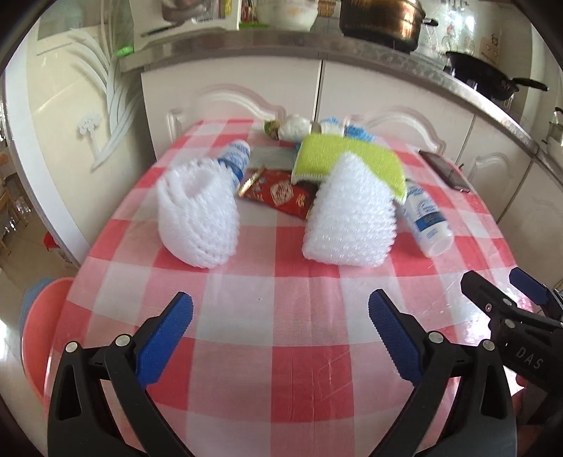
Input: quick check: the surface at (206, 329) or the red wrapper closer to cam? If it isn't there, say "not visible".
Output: the surface at (206, 329)
